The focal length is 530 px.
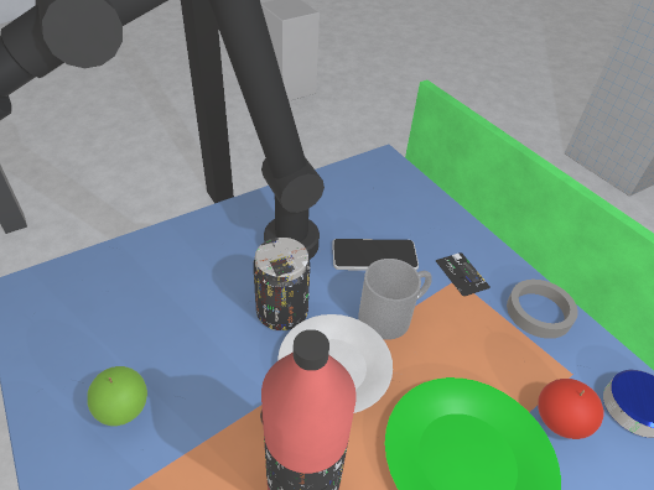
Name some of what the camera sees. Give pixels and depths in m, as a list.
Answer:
- jar (281, 283): 0.736 m
- card (462, 274): 0.921 m
- bottle (306, 428): 0.460 m

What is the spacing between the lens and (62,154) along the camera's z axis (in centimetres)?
223.3

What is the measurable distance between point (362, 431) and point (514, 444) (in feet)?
0.641

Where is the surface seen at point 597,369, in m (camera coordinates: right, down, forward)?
(0.391, 0.181, 0.808)

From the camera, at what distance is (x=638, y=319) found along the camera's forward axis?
0.885 metres

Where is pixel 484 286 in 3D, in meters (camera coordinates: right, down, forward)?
(0.260, 0.069, 0.904)

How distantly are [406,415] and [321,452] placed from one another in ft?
0.852

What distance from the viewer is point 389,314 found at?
77.5cm

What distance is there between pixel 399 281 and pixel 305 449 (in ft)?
1.303

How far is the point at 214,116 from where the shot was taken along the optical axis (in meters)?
1.765

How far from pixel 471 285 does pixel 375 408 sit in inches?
11.29

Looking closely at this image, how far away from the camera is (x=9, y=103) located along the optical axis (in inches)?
21.05

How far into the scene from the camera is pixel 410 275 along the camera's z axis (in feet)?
2.644

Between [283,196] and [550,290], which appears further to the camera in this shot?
[550,290]

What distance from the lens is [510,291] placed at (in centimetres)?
90.2

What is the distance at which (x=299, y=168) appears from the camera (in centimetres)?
79.1
